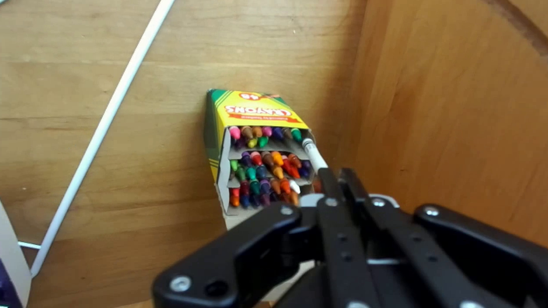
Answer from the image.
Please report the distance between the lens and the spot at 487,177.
21 centimeters
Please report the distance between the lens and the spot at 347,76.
36 centimeters
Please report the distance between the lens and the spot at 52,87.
27 centimeters
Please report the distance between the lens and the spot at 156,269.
41 centimeters
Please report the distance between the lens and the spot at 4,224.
26 centimeters
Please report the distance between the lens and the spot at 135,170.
33 centimeters
